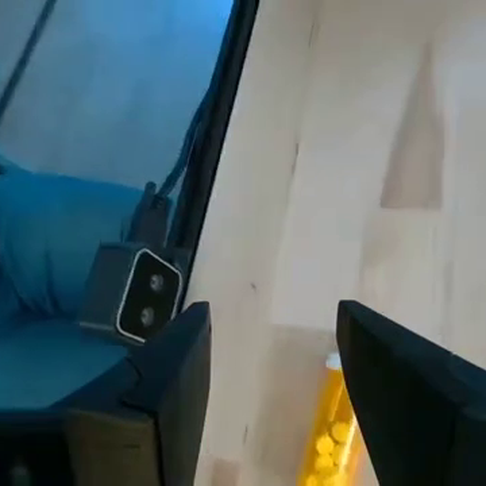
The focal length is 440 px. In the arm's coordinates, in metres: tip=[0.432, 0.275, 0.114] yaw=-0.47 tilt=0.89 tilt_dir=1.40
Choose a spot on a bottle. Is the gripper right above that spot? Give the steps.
Bottle: pixel (328, 419)
Where the gripper would land: (348, 390)
Gap right in the picture ≈ -0.009 m
Gap up in the picture ≈ -0.013 m
Picture right, in the arm's axes = (cos(yaw), sin(yaw)) = (cos(-0.47), sin(-0.47)) = (0.892, -0.453)
Picture up, in the arm's axes = (-sin(yaw), cos(yaw)) = (0.453, 0.892)
Move = gap right × picture right + gap up × picture up = -0.009 × (0.892, -0.453) + (-0.013) × (0.453, 0.892) = (-0.014, -0.008) m
Target = tip + move = (0.432, 0.275) + (-0.014, -0.008) = (0.418, 0.267) m
Length of the move = √((-0.014)² + (-0.008)²) = 0.016 m
Lined up (within 0.02 m)? 0.016 < 0.02, so yes
